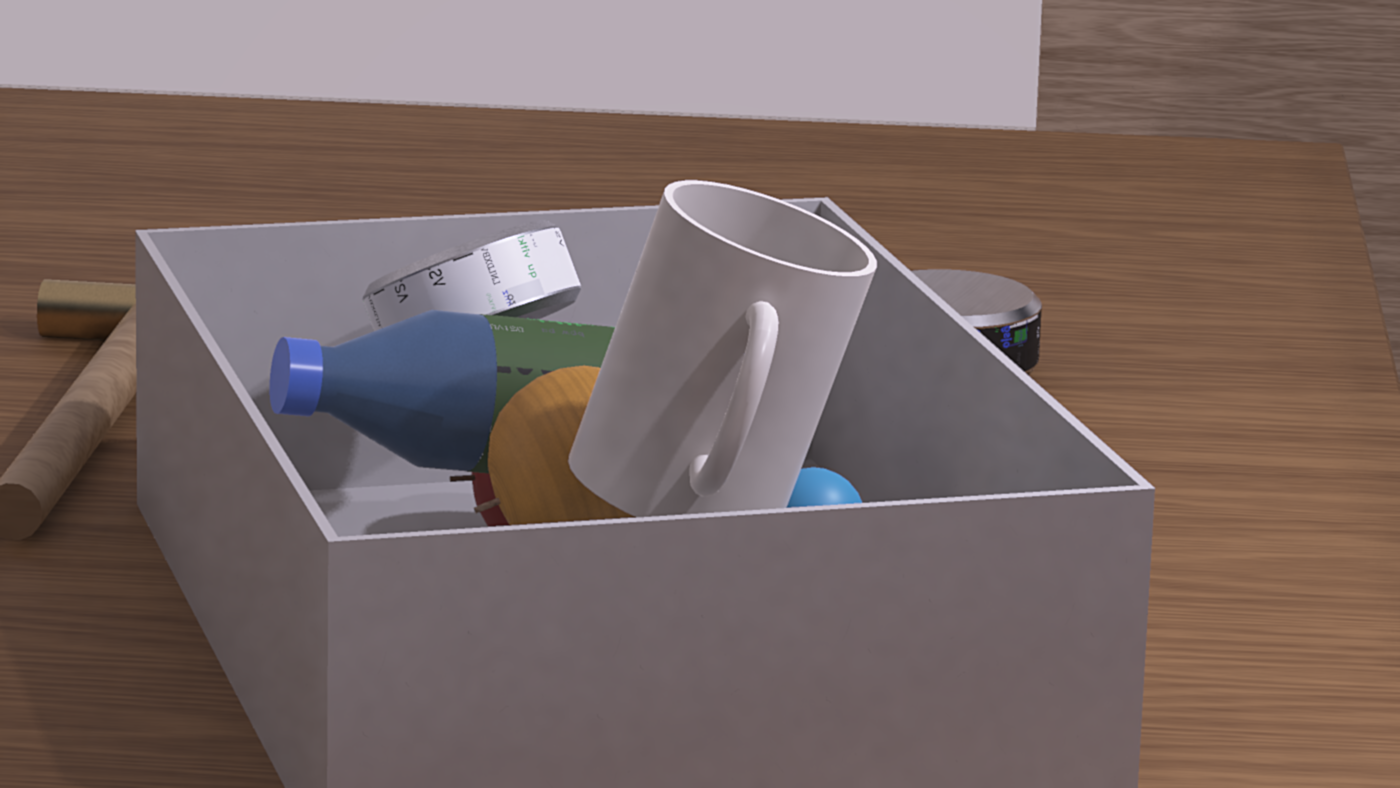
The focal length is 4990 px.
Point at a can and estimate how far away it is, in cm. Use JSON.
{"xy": [482, 278], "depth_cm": 198.7}
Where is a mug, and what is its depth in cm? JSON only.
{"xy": [721, 355], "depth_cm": 178.4}
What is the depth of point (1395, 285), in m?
3.203
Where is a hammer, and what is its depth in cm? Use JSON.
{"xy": [81, 402], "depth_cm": 215.1}
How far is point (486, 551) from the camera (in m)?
1.715
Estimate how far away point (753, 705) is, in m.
1.760
